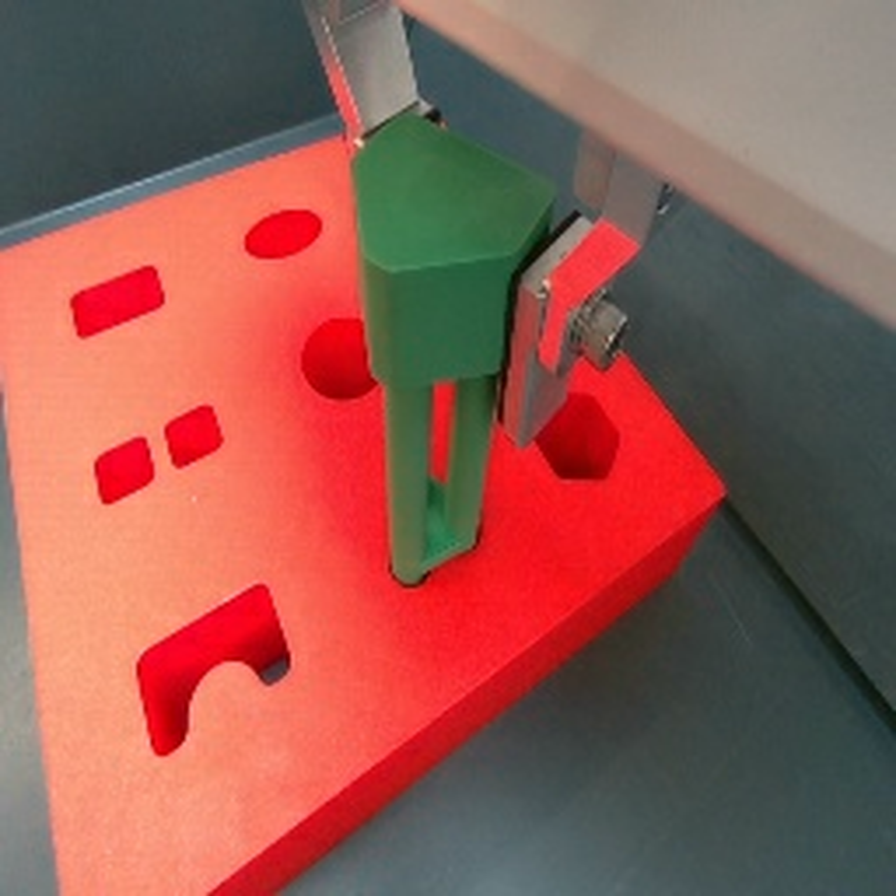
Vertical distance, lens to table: 21.7 centimetres
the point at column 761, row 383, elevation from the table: 3.6 centimetres
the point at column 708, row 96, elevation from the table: 18.6 centimetres
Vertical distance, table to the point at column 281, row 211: 4.7 centimetres
